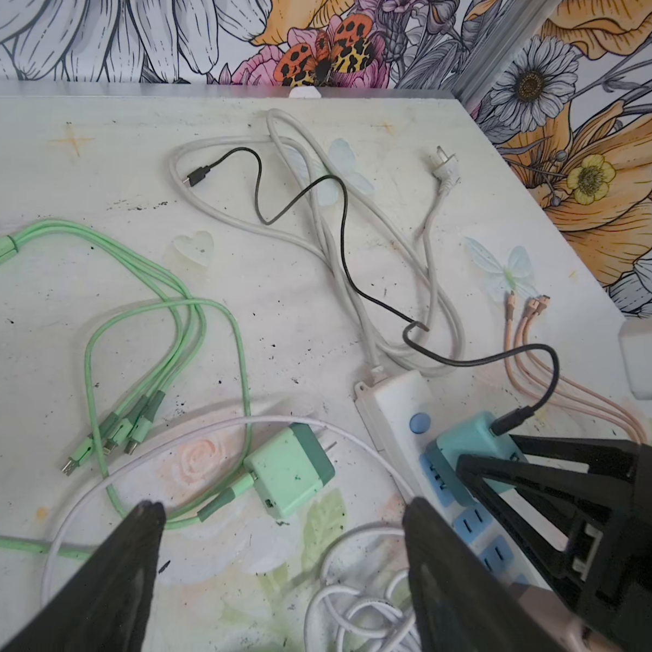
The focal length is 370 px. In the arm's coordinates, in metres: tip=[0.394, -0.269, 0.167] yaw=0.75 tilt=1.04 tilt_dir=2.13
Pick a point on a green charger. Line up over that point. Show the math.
Green charger: at (284, 469)
Spot straight below the gripper: (199, 539)
Gap right in the picture: about 0.044 m
Gap up in the picture: about 0.034 m
Picture right, in the arm's axes = (cos(yaw), sin(yaw)) = (cos(0.75), sin(0.75)) = (0.732, 0.682)
Picture up, in the arm's axes = (-sin(yaw), cos(yaw)) = (-0.682, 0.732)
Move = gap right * picture right + gap up * picture up = 0.044 * (0.732, 0.682) + 0.034 * (-0.682, 0.732) = (0.009, 0.055) m
Goal = tip + move = (0.394, -0.269) + (0.009, 0.055) = (0.403, -0.214) m
Distance to move = sqrt(0.009^2 + 0.055^2) = 0.056 m
Lined up before moving (within 0.02 m)? 0.056 >= 0.02, so no
